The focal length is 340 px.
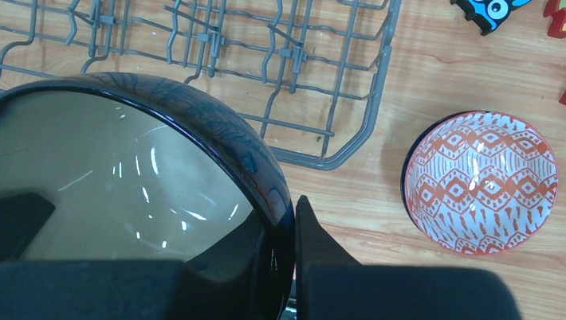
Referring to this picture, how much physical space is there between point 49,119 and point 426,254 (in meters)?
0.341

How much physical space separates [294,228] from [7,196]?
115 millimetres

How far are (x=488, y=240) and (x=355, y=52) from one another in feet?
0.684

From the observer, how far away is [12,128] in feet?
0.396

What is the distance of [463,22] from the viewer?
316 mm

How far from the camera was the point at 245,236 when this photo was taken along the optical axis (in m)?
0.096

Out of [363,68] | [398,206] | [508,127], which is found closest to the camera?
[508,127]

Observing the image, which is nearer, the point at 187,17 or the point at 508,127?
the point at 508,127

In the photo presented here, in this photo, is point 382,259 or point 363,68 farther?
point 382,259

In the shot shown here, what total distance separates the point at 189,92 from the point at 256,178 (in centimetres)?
3.7

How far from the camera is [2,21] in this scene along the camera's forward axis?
1.248 feet

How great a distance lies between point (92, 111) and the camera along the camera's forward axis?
0.134m

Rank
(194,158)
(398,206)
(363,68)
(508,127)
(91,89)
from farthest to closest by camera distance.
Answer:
(398,206)
(363,68)
(508,127)
(194,158)
(91,89)

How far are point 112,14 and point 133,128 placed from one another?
0.271 meters

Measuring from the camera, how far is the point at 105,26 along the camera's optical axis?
1.199 feet

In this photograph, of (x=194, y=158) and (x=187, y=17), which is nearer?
(x=194, y=158)

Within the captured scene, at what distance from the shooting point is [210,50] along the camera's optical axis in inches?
13.62

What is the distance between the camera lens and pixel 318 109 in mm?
346

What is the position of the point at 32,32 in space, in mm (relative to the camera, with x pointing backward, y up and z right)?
(-375, 136, -266)

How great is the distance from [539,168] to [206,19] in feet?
1.085

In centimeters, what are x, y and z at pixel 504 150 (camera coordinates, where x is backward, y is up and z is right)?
(-28.9, 0.8, 19.4)

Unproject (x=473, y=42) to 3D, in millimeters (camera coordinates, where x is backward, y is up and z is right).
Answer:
(-317, 112, 182)

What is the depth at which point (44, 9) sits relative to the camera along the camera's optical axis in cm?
37.1
